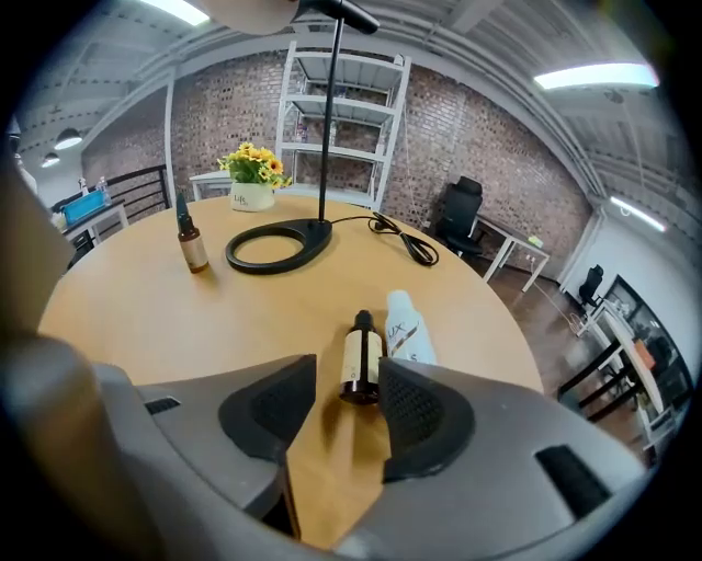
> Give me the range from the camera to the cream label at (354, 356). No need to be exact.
About 13 cm.
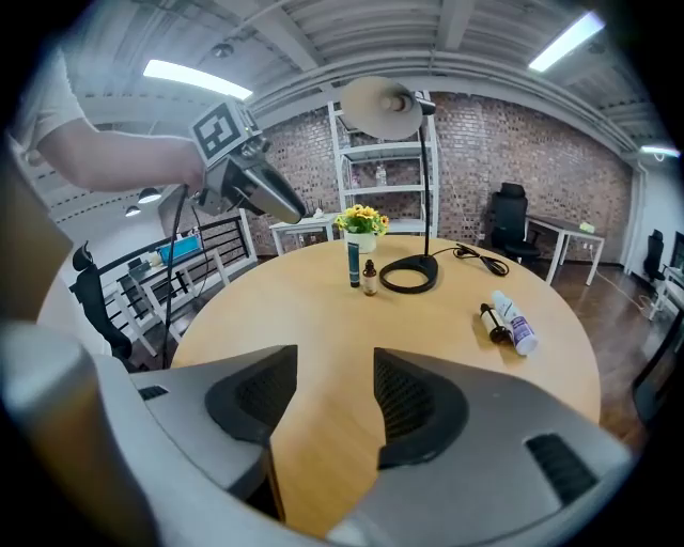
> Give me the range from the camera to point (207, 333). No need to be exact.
About 29 cm.
